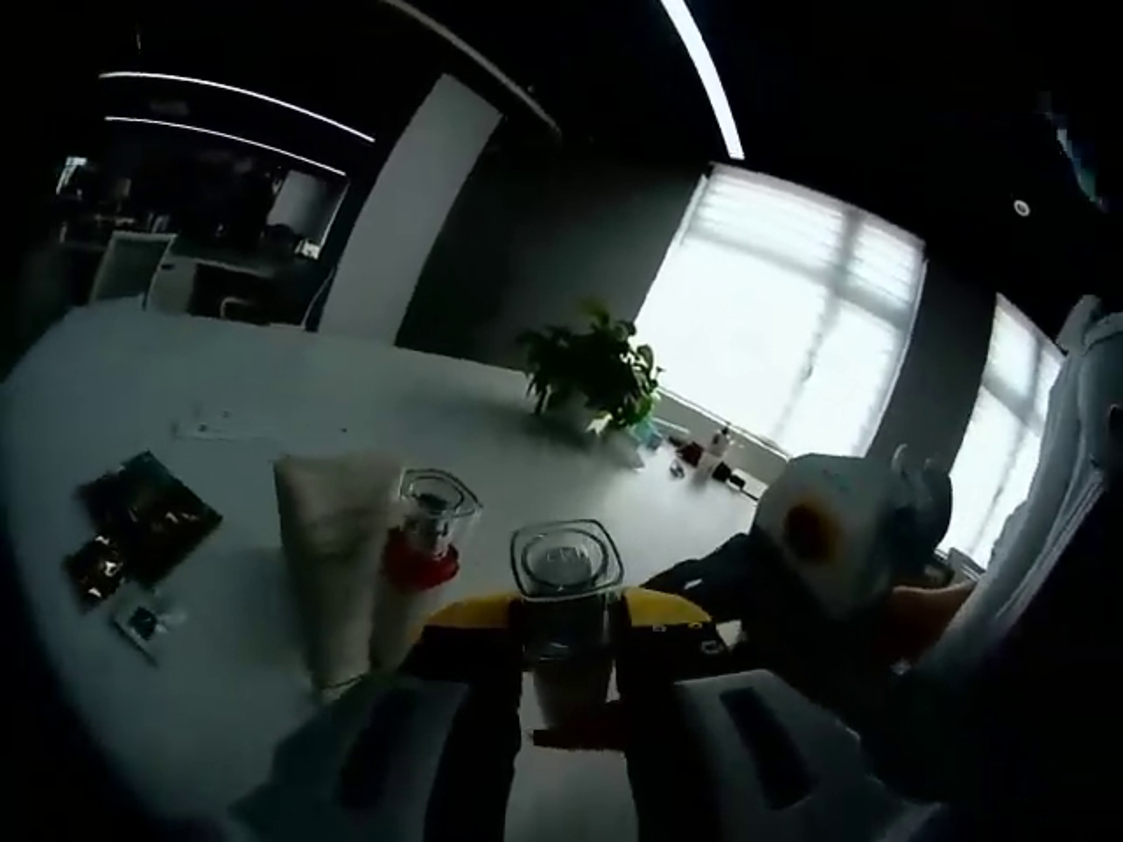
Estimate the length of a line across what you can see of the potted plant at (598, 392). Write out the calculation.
Real size ≈ 30.6 cm
Endpoints: (569, 329), (616, 429)
Apparent size = sqrt((616 - 569)^2 + (429 - 329)^2) = 110 px
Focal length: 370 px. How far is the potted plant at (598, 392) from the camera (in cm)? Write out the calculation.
Distance = focal length * real size / apparent size = 370 * 30.6 / 110 = 102.9 cm
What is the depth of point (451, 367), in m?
1.158
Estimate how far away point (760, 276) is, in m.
2.082
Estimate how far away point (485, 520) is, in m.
0.455
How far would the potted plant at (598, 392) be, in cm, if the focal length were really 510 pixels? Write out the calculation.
Distance = focal length * real size / apparent size = 510 * 30.6 / 110 = 141.9 cm
